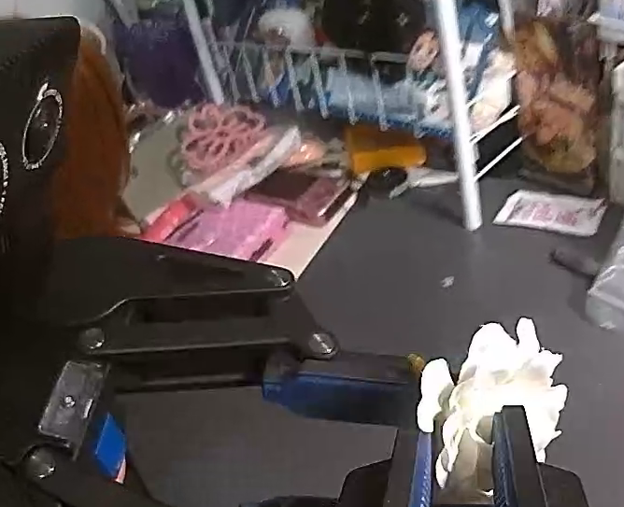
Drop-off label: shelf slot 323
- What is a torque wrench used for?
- It is used to tighten a bolt or nut to a set amount of turning force.
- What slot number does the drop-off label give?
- The label gives slot 323.
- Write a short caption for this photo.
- Black and blue robot grippers meet around a white, petal-like object above a dark tabletop.
- Check: the flower at x=497, y=386 nearer than 2.2 inches to camera?
- no
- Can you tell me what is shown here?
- Black mechanical gripper parts are around a ruffled white object over a dark table, with pink items and a white wire rack full of assorted things behind.
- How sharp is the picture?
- The picture is rather soft and grainy, with little fine detail in the background.
